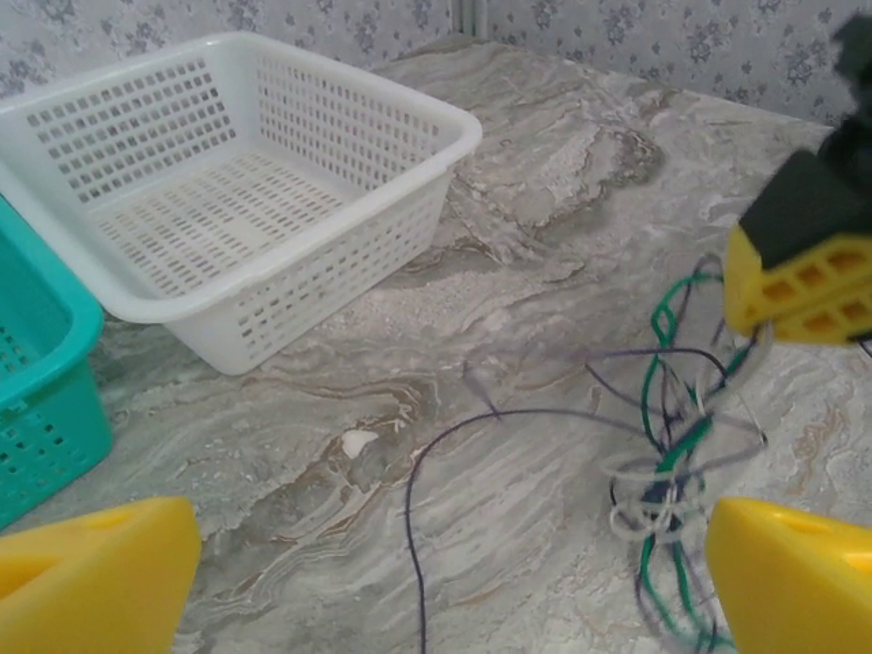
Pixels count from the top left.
* **the teal basket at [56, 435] along-axis distance ahead of gripper:** 14.9 cm
* **L/R of the teal basket w.r.t. gripper:** Left
